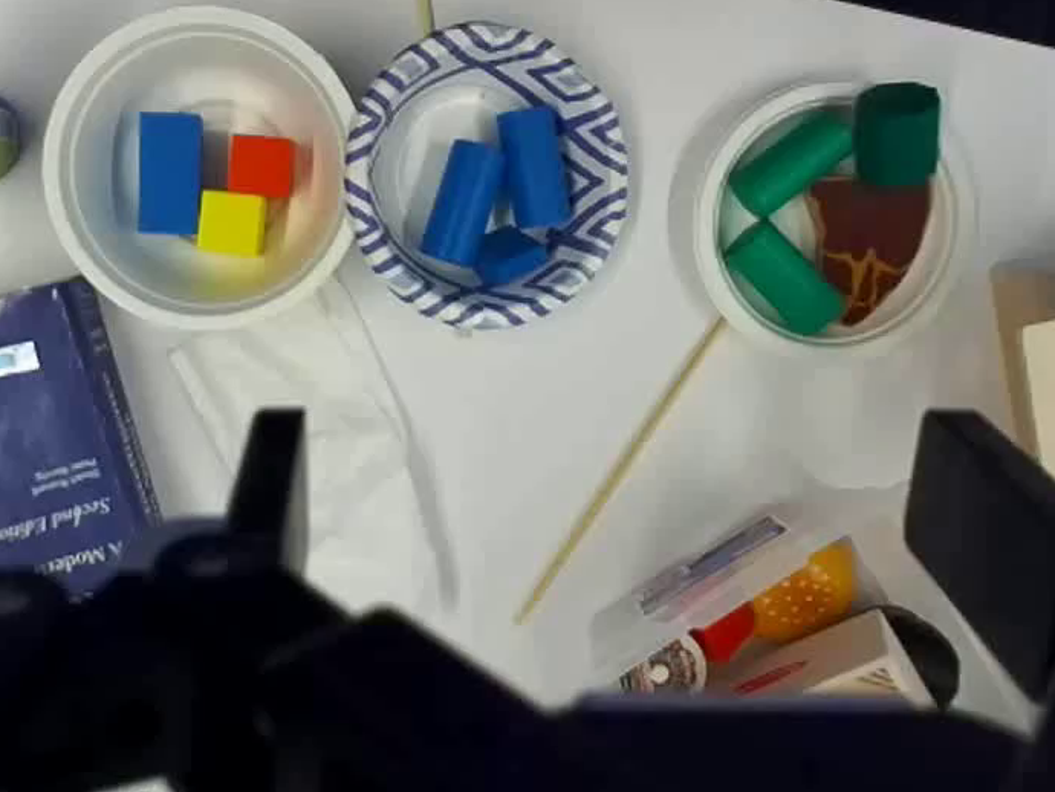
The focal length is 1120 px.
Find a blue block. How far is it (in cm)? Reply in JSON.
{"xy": [165, 130], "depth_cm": 56.9}
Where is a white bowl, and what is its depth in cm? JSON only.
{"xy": [199, 61], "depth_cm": 57.8}
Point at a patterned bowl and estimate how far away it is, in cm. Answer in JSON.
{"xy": [485, 69], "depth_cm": 58.5}
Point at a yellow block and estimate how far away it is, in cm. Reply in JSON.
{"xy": [234, 210], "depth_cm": 56.8}
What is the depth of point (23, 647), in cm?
10.0
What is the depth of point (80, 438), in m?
0.571
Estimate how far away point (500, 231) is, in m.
0.595
